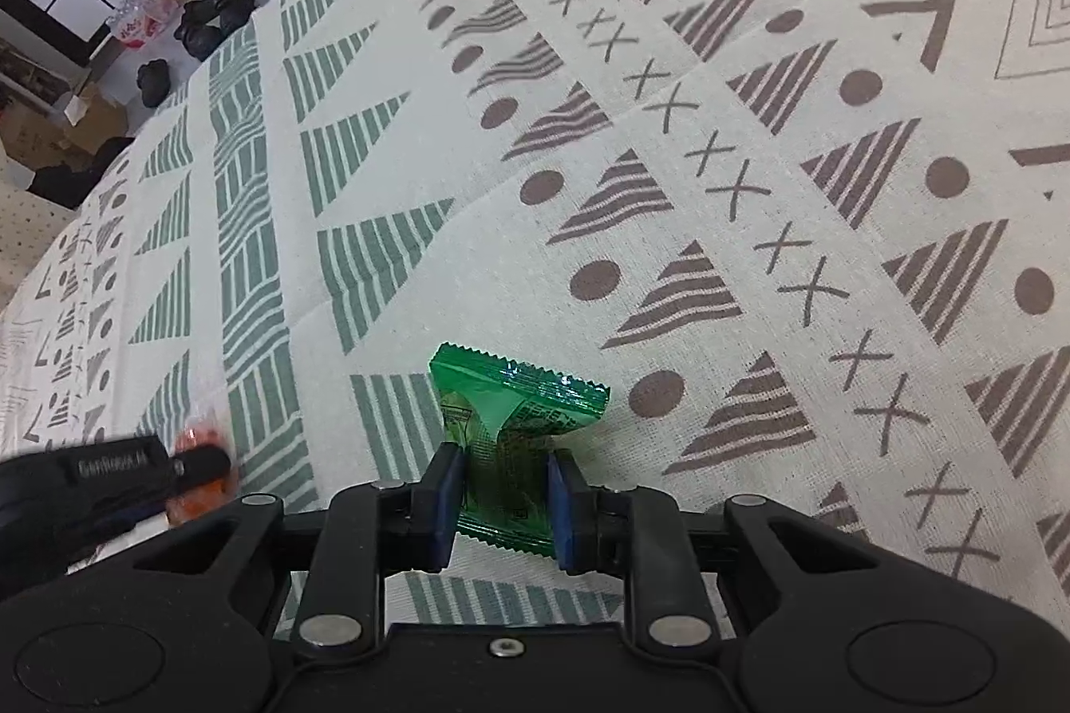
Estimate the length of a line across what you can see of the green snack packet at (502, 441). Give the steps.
Actual size ≈ 4.3 cm
Edge pixels: (476, 537), (524, 363)
Size in the image = √((524 - 476)² + (537 - 363)²) = 180 px
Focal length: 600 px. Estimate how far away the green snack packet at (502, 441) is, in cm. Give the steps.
Depth = focal length × actual size / size in the image = 600 × 4.3 / 180 = 14.3 cm
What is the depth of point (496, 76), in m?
0.26
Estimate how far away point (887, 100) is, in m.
0.16
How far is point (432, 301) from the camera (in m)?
0.23
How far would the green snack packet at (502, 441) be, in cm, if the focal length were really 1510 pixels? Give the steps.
Depth = focal length × actual size / size in the image = 1510 × 4.3 / 180 = 36.1 cm
